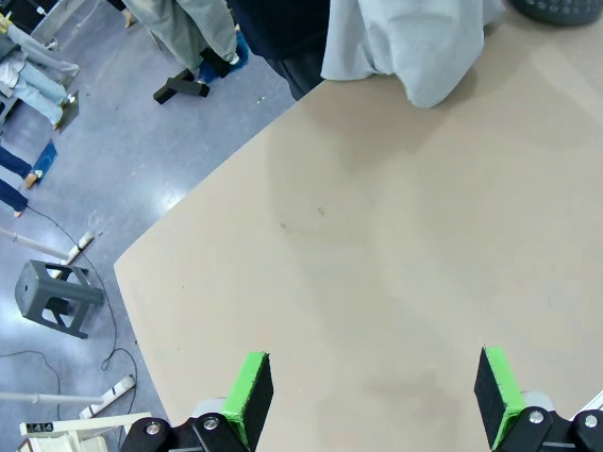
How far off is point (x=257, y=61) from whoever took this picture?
195.1 cm.
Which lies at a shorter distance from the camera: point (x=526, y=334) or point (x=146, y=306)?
Point (x=526, y=334).
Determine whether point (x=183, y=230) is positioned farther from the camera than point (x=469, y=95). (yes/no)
Yes.
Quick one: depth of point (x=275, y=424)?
45.0 cm.
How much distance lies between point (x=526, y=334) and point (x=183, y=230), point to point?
51.8 cm.
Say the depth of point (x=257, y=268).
53.0 cm.
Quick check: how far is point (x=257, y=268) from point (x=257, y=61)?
172.0 cm.
